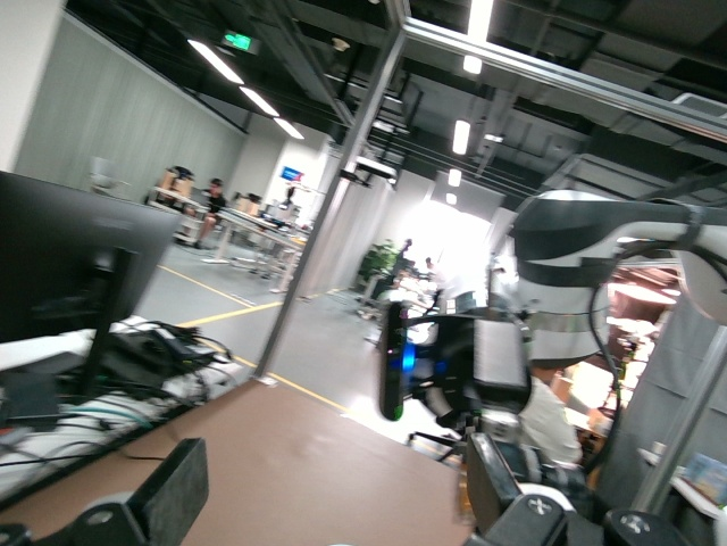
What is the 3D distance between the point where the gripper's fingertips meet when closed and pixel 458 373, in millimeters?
207

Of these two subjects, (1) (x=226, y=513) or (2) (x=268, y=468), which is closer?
(1) (x=226, y=513)

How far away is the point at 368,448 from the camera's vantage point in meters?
1.24

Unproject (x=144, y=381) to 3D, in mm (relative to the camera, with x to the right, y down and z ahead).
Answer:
(-525, 245, 1034)

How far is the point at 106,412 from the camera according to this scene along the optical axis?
2.908ft

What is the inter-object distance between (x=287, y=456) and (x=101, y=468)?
15.69 inches

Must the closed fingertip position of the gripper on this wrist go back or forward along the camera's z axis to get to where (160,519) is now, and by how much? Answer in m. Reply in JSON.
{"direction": "back", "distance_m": 0.048}

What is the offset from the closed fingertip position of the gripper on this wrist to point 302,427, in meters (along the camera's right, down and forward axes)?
(-0.166, 0.346, 1.040)

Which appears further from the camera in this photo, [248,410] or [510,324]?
[248,410]

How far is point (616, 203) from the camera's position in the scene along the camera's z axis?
426 millimetres

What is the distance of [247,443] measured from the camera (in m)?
1.02

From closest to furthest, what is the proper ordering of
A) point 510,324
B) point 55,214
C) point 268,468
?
1. point 510,324
2. point 55,214
3. point 268,468

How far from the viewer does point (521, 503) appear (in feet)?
0.35

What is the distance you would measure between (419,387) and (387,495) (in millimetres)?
799

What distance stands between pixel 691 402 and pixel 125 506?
1.58 metres

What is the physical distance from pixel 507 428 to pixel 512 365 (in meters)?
0.05

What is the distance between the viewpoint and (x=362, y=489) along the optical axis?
1.02 meters

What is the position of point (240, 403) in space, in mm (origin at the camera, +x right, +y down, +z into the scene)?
(-344, 339, 1191)

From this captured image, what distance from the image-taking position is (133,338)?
1108 mm

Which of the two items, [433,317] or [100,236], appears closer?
[433,317]

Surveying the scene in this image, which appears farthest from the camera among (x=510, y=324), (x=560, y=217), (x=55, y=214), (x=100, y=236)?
(x=100, y=236)

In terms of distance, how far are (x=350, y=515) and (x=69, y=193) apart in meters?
0.82

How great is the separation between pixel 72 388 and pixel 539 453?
37.43 inches

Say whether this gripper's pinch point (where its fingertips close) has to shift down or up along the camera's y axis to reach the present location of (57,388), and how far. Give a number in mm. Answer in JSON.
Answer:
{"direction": "down", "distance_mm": 160}

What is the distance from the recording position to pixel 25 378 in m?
0.85

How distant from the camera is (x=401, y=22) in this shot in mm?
1244

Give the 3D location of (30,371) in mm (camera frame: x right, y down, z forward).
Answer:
(-702, 195, 909)
